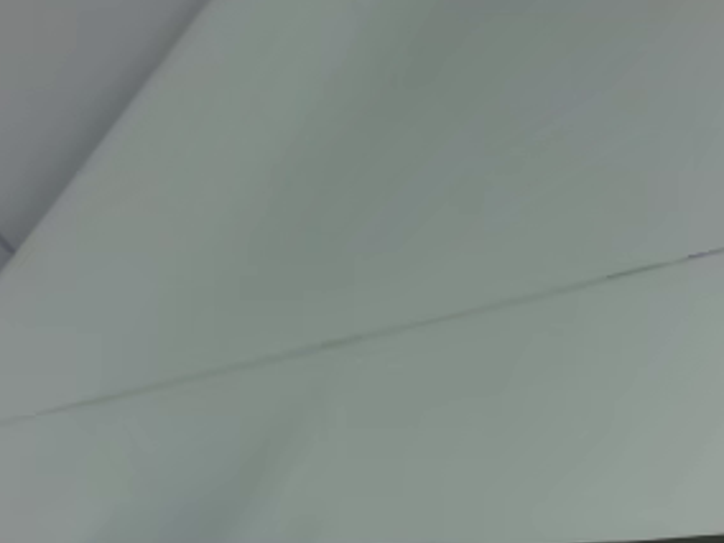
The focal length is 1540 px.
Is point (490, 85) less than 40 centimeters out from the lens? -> No.
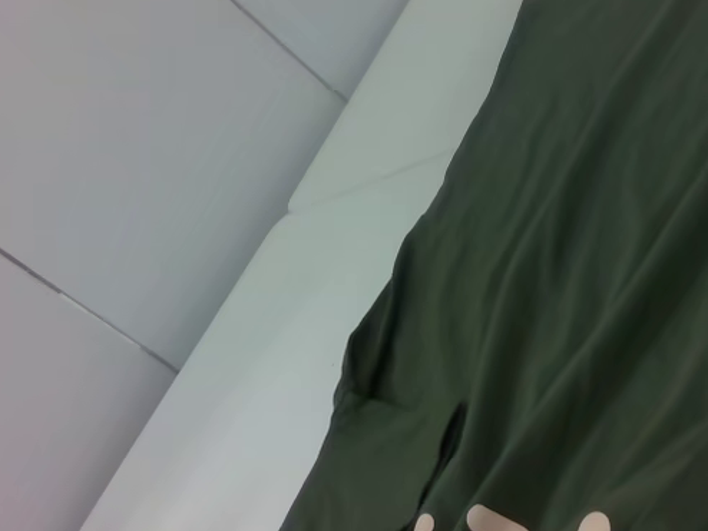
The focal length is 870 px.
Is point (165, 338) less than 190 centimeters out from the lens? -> Yes.
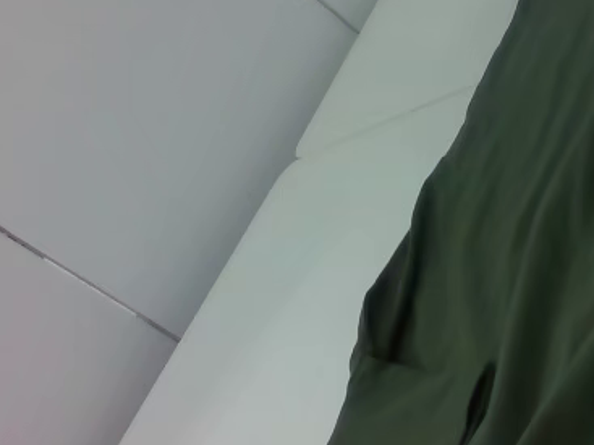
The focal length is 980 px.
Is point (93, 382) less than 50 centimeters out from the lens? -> No.
